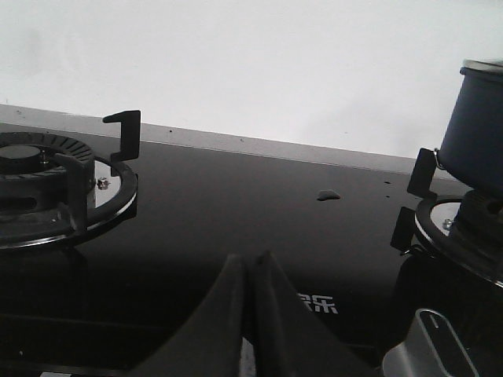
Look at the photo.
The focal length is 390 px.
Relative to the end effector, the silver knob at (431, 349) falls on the right.
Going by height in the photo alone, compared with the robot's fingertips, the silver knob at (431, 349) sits lower.
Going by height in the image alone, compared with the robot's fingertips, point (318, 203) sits higher.
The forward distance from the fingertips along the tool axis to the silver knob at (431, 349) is 0.029 metres.
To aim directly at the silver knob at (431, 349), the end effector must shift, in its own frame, down.
